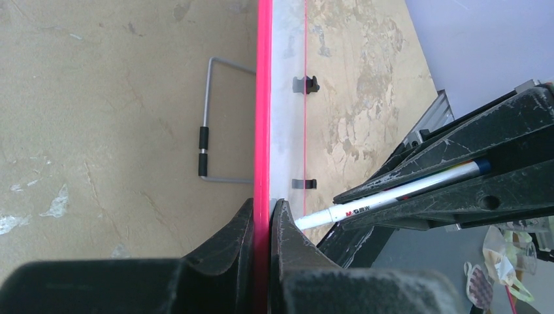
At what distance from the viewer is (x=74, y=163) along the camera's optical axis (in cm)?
26.7

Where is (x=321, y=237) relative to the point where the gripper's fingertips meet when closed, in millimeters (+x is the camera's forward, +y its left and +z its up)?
(305, -72, -101)

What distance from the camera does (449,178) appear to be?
0.531ft

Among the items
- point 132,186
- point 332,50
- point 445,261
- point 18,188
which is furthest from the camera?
point 445,261

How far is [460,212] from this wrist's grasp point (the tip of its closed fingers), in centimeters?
11.0

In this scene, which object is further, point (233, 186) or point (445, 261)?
point (445, 261)

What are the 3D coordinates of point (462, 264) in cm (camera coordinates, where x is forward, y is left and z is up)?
(75.1, -49.1, -28.4)

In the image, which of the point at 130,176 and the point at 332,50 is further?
the point at 332,50

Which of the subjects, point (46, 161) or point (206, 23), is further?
point (206, 23)

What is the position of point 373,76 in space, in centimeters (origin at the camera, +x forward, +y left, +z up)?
(58.3, -19.2, 17.3)

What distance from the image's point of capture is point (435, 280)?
1.40 inches

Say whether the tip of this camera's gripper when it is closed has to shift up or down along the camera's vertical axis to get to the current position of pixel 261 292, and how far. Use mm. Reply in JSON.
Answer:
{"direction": "down", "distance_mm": 25}

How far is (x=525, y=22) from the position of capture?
578 millimetres

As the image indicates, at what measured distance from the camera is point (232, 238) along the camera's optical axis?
0.10 m

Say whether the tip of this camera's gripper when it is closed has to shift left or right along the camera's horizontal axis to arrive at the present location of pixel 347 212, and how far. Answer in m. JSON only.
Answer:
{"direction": "right", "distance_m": 0.050}

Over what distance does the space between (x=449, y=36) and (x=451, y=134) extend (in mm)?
673

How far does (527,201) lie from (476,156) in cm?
3.2

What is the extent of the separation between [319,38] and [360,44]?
0.12m

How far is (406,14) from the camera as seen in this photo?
0.69 meters

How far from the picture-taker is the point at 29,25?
0.26 m

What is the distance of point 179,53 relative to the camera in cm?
33.7

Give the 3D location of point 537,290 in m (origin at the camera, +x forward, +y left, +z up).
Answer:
(1.024, -0.944, -0.482)

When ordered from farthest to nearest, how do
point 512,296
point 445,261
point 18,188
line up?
point 512,296 → point 445,261 → point 18,188

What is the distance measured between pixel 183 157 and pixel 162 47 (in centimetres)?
13.1

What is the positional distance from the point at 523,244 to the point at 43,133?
61.46 inches

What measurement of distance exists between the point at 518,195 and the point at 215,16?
0.37 metres

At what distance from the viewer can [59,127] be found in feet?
0.86
